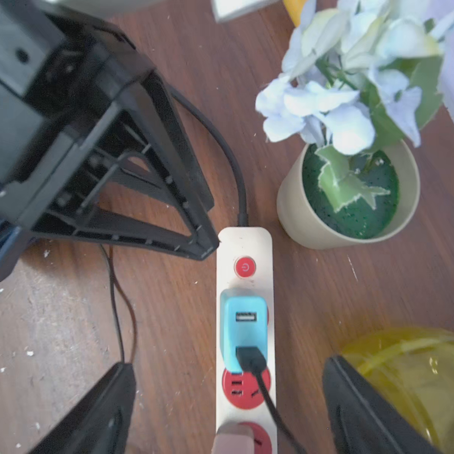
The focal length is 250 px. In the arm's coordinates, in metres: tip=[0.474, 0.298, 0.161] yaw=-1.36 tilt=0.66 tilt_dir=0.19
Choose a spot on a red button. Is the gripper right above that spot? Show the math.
Red button: pixel (245, 267)
Where the gripper would land: (214, 321)
Error right in the image ≈ 0.023 m
Error up in the image ≈ 0.042 m
Image right, in the arm's axes = (cos(yaw), sin(yaw)) = (cos(-1.36), sin(-1.36)) = (0.209, -0.978)
Image up, in the arm's axes = (-sin(yaw), cos(yaw)) = (0.978, 0.209)
Move = error right × image right + error up × image up = 0.023 × (0.209, -0.978) + 0.042 × (0.978, 0.209) = (0.046, -0.014) m
Target = tip + move = (0.474, 0.298) + (0.046, -0.014) = (0.520, 0.284) m
Distance to move = √(0.046² + (-0.014)²) = 0.048 m
Lined up (within 0.02 m)? 0.048 ≥ 0.02, so no
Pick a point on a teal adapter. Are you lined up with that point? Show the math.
Teal adapter: pixel (242, 326)
Where the gripper would land: (214, 321)
Error right in the image ≈ 0.018 m
Error up in the image ≈ 0.004 m
Image right, in the arm's axes = (cos(yaw), sin(yaw)) = (cos(-1.36), sin(-1.36)) = (0.209, -0.978)
Image up, in the arm's axes = (-sin(yaw), cos(yaw)) = (0.978, 0.209)
Move = error right × image right + error up × image up = 0.018 × (0.209, -0.978) + 0.004 × (0.978, 0.209) = (0.008, -0.017) m
Target = tip + move = (0.474, 0.298) + (0.008, -0.017) = (0.482, 0.281) m
Distance to move = √(0.008² + (-0.017)²) = 0.019 m
Lined up (within 0.02 m)? 0.019 < 0.02, so yes
